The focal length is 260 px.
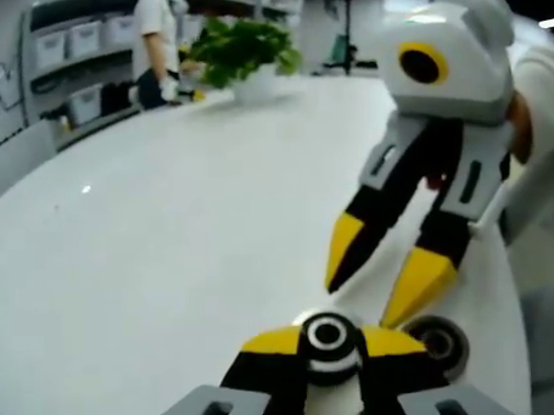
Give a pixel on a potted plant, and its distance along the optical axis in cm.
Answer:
[238,46], 63.5 cm

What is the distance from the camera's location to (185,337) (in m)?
0.15

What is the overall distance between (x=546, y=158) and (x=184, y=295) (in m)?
0.37

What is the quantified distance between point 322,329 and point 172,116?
0.89m

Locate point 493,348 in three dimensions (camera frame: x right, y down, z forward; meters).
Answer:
(0.128, 0.091, 0.100)

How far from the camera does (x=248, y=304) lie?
167 millimetres

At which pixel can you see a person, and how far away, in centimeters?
(164, 29), 103.7 centimeters

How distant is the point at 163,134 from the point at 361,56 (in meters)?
4.55

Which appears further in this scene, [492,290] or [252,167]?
[252,167]

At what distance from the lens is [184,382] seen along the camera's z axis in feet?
0.39

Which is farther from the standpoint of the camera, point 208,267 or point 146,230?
point 146,230

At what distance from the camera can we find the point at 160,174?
379mm

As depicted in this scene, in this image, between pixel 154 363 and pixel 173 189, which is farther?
pixel 173 189

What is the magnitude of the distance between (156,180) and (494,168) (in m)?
0.39

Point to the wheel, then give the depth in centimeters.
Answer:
(329, 334), 12.1 centimeters

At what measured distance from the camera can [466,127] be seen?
11.6 centimetres

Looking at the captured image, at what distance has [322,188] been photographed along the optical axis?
28.9 centimetres

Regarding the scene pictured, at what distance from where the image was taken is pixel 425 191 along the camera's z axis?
0.26 m

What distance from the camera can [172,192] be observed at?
1.049ft

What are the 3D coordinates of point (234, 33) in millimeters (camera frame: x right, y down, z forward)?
(-149, -506, 634)
